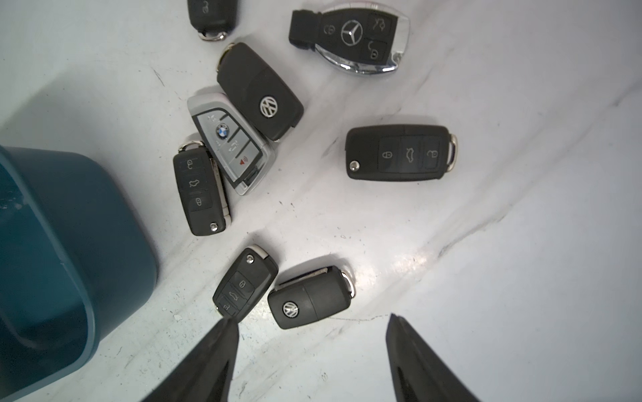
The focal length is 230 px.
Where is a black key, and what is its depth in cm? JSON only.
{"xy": [250, 275], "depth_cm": 17.4}
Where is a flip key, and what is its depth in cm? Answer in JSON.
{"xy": [259, 94], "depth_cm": 15.1}
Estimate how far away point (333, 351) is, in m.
0.191
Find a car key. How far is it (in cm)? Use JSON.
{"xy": [400, 152], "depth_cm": 14.2}
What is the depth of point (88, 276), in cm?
14.5
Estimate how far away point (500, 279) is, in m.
0.159
